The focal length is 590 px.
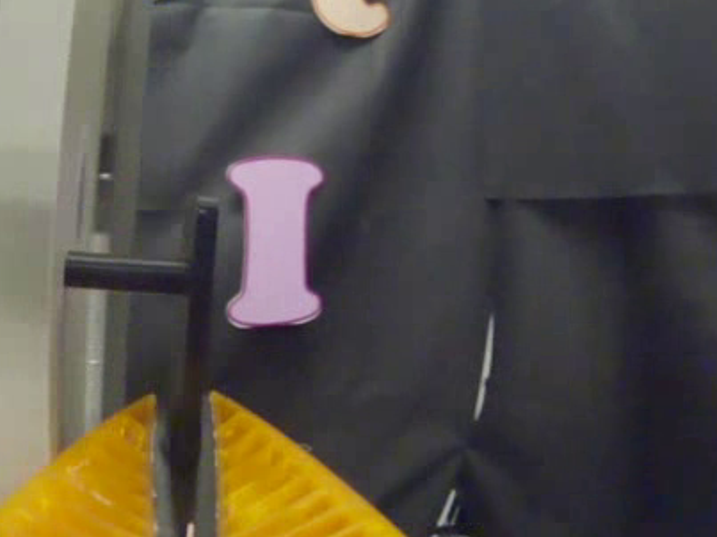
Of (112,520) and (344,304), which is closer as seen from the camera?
(112,520)

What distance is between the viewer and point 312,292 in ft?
3.429

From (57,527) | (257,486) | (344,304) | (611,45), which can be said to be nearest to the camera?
(57,527)

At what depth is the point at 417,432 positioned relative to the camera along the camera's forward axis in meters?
1.171

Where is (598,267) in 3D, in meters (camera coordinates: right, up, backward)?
(0.399, -0.013, -0.883)

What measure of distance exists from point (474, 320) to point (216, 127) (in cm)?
65.7

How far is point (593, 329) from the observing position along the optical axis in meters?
0.900

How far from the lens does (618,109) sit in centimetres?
80.1

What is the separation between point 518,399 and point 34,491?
1.070 metres

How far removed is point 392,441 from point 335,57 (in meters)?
0.874

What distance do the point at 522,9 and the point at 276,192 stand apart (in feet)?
1.987

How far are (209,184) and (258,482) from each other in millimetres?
900

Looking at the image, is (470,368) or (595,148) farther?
(470,368)

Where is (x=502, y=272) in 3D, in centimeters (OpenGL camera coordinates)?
(28.2, -1.7, -108.9)

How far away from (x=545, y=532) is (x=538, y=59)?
97.6cm

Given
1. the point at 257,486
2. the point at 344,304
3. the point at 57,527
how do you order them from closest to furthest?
the point at 57,527 < the point at 257,486 < the point at 344,304

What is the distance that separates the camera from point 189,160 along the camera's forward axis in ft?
3.012

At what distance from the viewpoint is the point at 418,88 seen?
105.7 centimetres

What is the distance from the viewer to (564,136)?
0.909m

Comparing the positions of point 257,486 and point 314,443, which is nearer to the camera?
point 257,486

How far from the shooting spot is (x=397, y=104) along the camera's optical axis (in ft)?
3.407

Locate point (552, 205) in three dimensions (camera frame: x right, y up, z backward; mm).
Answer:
(345, 109, -959)

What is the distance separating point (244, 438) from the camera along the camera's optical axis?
121 mm
